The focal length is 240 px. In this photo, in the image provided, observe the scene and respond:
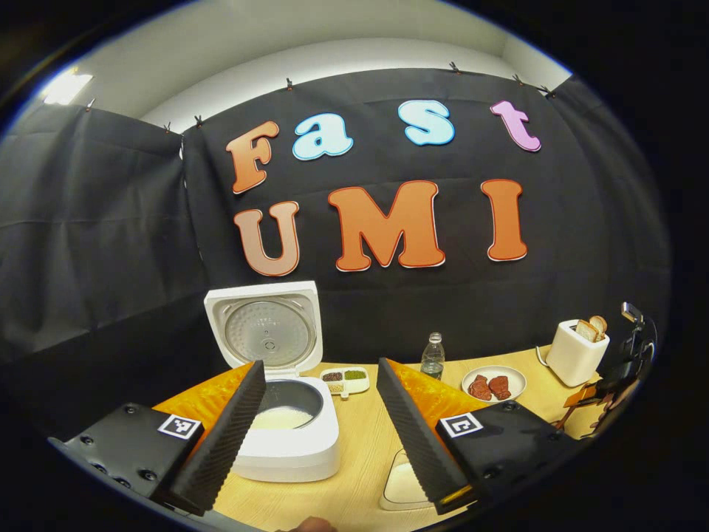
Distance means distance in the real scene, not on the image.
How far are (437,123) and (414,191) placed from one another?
0.318 metres

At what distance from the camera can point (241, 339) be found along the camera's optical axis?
47.0cm

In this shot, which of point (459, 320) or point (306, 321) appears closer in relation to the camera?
point (306, 321)

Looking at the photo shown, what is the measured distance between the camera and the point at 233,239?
1005 millimetres

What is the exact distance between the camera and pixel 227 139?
89.1 centimetres

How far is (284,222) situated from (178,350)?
0.748 m

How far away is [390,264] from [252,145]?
0.837 metres

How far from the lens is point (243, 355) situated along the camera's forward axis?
0.483 meters

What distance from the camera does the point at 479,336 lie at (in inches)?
27.61

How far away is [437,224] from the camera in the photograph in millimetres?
717

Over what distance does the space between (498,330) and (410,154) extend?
0.727m

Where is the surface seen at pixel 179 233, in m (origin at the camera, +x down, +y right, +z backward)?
(-0.176, -0.796, -0.863)

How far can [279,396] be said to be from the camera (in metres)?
0.486

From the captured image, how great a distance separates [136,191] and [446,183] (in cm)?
119.7

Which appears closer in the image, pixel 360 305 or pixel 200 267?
pixel 360 305

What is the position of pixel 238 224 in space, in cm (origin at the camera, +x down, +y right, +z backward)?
(-21.5, -51.8, -95.6)

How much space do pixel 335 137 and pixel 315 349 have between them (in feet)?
2.644

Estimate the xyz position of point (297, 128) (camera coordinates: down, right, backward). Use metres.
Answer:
(-0.647, -0.209, -0.799)

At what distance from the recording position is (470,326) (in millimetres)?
711

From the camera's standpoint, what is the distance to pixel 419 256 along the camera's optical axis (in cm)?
74.7
